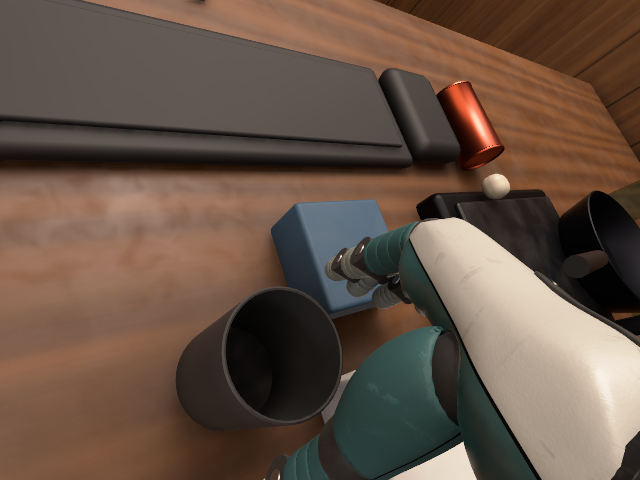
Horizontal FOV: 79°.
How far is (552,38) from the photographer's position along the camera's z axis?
50.38 inches

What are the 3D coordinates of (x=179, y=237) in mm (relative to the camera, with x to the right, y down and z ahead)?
(-106, -2, 291)

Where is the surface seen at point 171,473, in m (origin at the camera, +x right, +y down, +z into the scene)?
(-0.088, 0.138, 0.229)

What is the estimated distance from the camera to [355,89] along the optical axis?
455mm

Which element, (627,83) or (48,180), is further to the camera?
(627,83)

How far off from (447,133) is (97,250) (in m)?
0.428

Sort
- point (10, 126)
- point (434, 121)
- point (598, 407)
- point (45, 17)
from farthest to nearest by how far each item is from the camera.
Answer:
1. point (434, 121)
2. point (45, 17)
3. point (10, 126)
4. point (598, 407)

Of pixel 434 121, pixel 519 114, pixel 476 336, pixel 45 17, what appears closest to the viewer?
pixel 476 336

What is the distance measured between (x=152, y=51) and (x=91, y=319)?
0.719 feet

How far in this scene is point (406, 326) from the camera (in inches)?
14.83

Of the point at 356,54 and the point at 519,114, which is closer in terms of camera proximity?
the point at 356,54

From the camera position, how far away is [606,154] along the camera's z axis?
984mm

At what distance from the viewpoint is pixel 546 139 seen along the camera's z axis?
797mm

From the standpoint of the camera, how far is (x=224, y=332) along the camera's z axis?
18.8cm

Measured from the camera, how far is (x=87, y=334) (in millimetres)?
235

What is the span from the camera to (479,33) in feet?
4.832

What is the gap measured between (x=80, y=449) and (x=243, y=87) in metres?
0.300

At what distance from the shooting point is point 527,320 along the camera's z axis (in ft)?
0.264

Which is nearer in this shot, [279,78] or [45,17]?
[45,17]

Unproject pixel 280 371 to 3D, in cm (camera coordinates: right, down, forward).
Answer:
(-2.8, 9.3, 27.4)

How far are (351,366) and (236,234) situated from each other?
0.146m

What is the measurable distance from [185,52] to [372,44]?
0.329 meters

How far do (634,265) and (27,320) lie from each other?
742 millimetres
